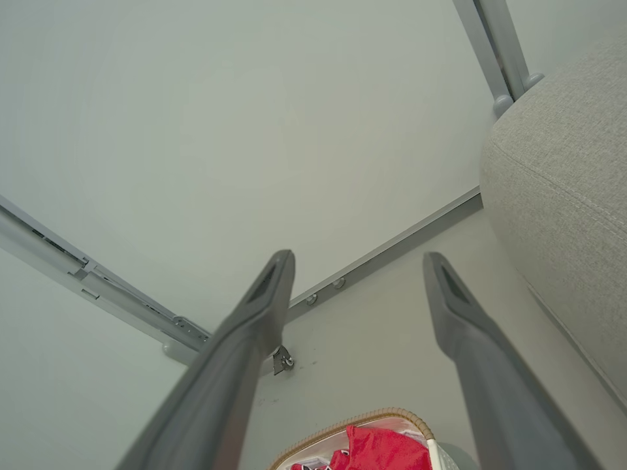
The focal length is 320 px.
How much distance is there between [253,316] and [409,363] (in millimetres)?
613

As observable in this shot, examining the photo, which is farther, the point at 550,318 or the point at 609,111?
the point at 550,318

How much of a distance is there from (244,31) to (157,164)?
1.037 ft

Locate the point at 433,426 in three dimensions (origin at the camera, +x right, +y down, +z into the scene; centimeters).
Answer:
(19.7, 31.6, 50.4)

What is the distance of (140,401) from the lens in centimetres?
69.6

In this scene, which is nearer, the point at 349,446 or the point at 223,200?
the point at 349,446

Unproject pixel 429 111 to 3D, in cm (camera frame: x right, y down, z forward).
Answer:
(23.4, -24.8, 62.2)

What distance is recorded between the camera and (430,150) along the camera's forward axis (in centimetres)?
66.5

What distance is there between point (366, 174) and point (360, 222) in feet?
0.40

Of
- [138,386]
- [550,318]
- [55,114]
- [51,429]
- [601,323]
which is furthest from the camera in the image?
[138,386]

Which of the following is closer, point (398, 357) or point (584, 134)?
point (584, 134)

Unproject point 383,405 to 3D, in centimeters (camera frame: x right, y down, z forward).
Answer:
(13.2, 32.2, 59.0)

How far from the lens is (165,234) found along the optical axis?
0.78m

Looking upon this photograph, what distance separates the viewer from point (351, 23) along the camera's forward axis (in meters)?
0.55

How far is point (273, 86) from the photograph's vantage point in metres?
0.61

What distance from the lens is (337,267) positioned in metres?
0.84

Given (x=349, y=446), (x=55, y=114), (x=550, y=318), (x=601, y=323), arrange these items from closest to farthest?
(x=601, y=323) < (x=349, y=446) < (x=550, y=318) < (x=55, y=114)

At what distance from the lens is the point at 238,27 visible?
55.7 centimetres

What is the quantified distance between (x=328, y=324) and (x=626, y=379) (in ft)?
2.19

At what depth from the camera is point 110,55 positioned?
577 mm

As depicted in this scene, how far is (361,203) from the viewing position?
0.74m

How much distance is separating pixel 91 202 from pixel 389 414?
733 millimetres

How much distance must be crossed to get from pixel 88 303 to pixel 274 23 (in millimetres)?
682
